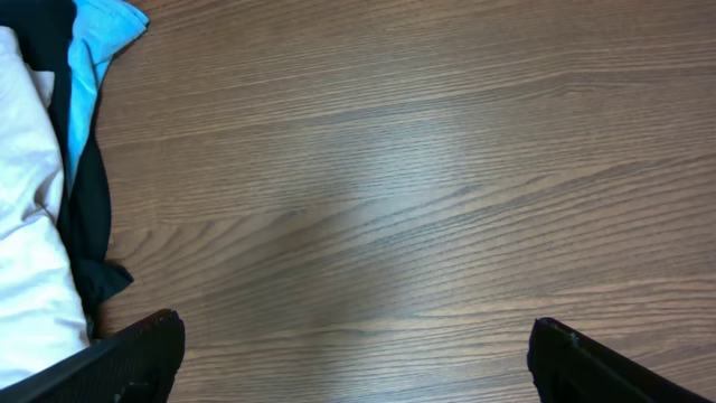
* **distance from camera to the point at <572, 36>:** 38 cm
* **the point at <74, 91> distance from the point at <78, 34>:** 5 cm
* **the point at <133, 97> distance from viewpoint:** 37 cm
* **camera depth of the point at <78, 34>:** 35 cm
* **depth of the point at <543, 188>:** 37 cm
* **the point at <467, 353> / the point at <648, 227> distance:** 23 cm
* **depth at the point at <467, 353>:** 37 cm
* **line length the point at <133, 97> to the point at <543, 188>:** 44 cm
